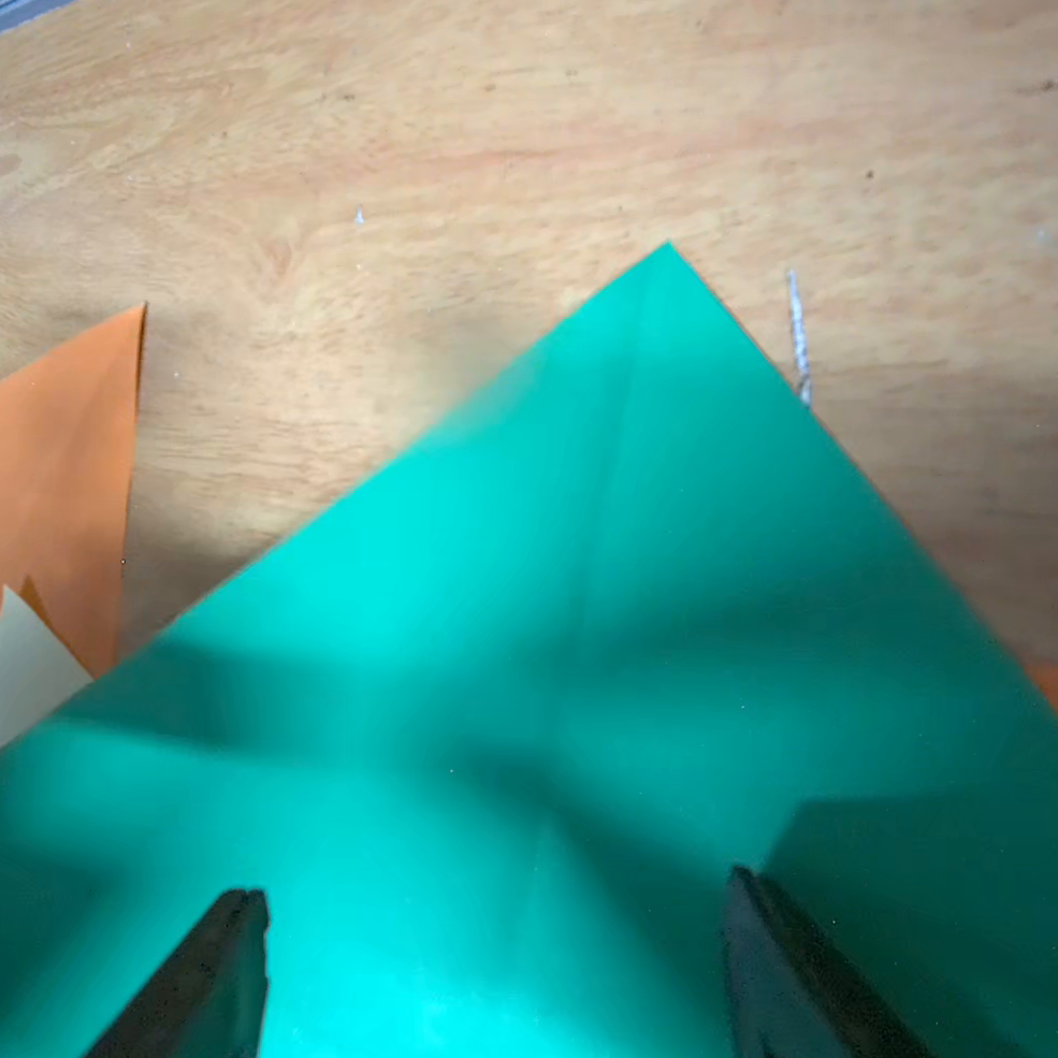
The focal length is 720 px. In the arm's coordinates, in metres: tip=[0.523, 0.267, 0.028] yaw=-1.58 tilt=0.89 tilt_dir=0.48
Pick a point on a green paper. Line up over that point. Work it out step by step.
Green paper: at (611, 660)
Where the gripper would land: (516, 911)
Gap right in the image ≈ 0.016 m
Gap up in the image ≈ 0.033 m
Image right, in the arm's axes = (cos(yaw), sin(yaw)) = (cos(-1.58), sin(-1.58)) = (-0.009, -1.000)
Image up, in the arm's axes = (-sin(yaw), cos(yaw)) = (1.000, -0.009)
Move = gap right * image right + gap up * image up = 0.016 * (-0.009, -1.000) + 0.033 * (1.000, -0.009) = (0.033, -0.016) m
New position = tip + move = (0.523, 0.267) + (0.033, -0.016) = (0.556, 0.251) m
Distance to move = sqrt(0.033^2 + (-0.016)^2) = 0.037 m
Already lined up (within 0.02 m)? 0.037 >= 0.02, so no
